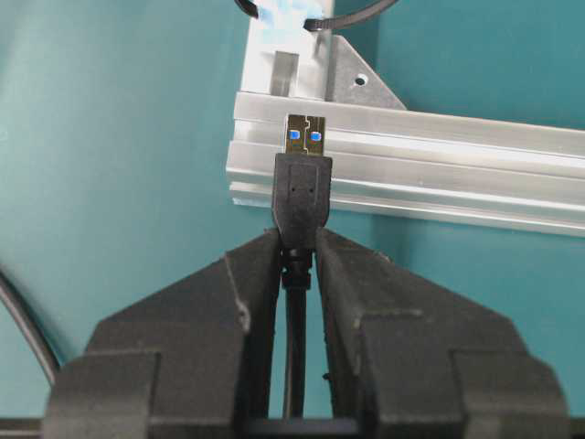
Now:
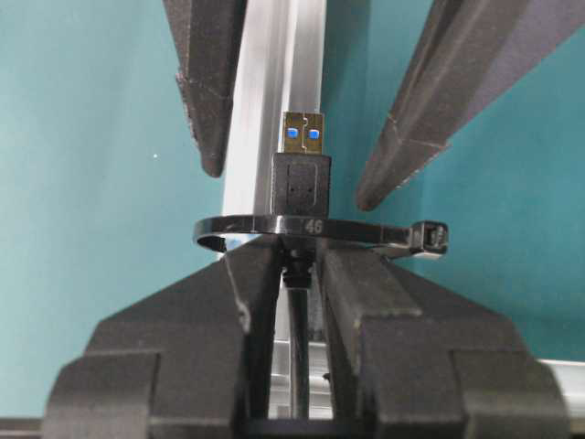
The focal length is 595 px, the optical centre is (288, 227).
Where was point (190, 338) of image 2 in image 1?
on the gripper
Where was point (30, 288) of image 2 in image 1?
[81, 80]
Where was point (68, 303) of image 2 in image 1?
[114, 93]
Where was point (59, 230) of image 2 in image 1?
[109, 35]
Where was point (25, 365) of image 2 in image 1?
[74, 141]
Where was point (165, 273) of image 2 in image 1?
[201, 73]
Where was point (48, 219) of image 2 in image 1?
[100, 26]
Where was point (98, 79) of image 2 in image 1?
out of view
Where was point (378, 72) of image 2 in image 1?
out of view
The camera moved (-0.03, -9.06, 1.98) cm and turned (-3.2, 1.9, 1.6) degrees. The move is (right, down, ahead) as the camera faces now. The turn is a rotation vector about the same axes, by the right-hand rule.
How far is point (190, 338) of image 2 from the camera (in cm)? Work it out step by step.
In image 1: it moves with the camera, so can't triangulate
Depth ≈ 7.8 cm
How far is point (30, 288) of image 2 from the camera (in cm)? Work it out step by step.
In image 1: (81, 80)
Lens distortion: small
With the camera's turn undone = (81, 80) rotated by (3.2, -1.9, -1.6) degrees = (51, 48)
Shift in y = 48 − 288 = -240 px
Pixels from centre = 48 − 227 = -179 px
Depth = (focal length × move down − pixels from centre × move ahead) / shift = (595 × (-9.06) − (-179) × 1.98) / (-240) = (-5390.7 − (-354.42)) / (-240) = -5036.28 / (-240) = 21.0 cm
